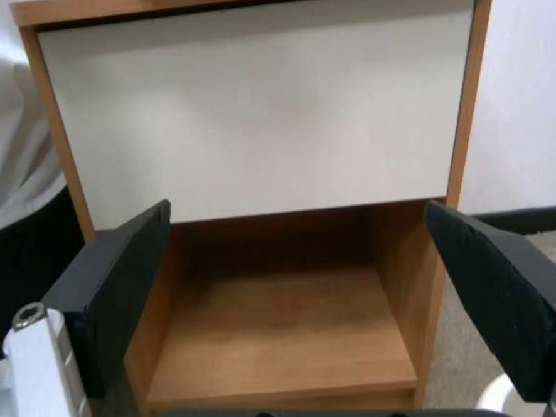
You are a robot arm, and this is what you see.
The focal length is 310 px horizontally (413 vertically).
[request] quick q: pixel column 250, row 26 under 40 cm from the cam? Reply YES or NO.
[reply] YES
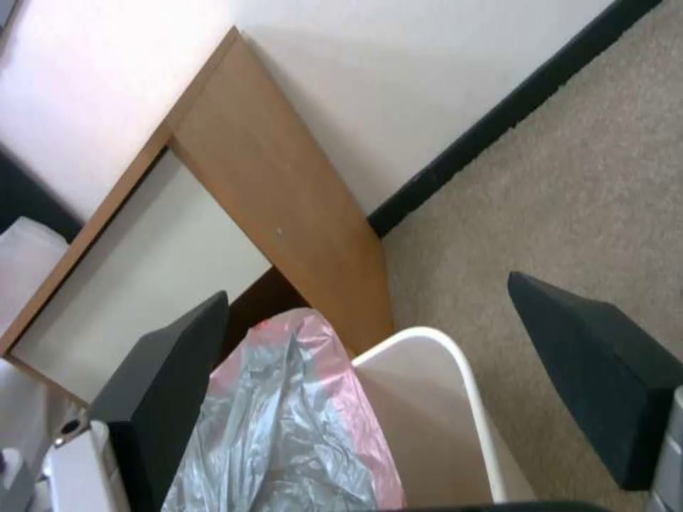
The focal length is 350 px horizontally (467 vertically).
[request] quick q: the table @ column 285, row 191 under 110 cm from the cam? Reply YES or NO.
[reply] YES
